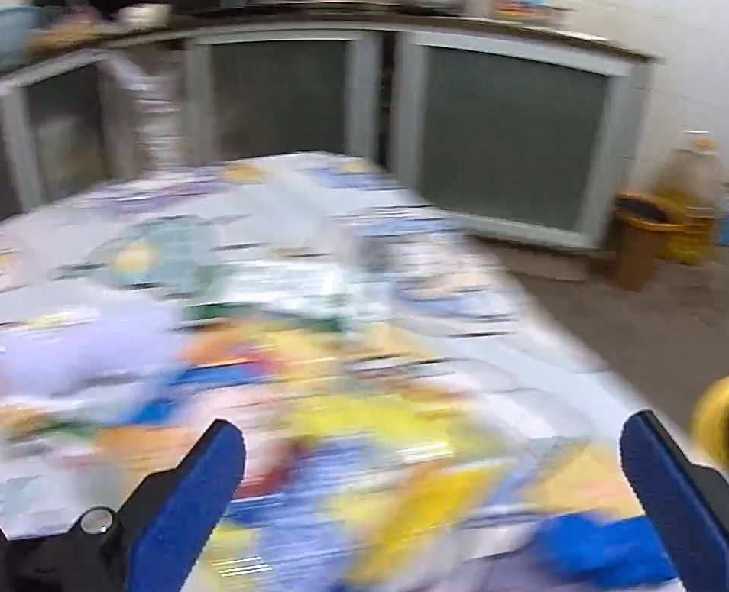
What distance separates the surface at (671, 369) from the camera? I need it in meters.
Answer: about 1.055 m
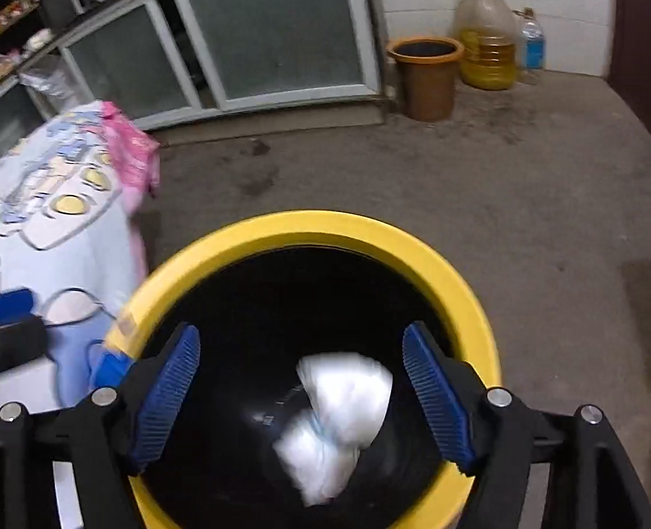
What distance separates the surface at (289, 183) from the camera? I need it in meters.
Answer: about 1.094 m
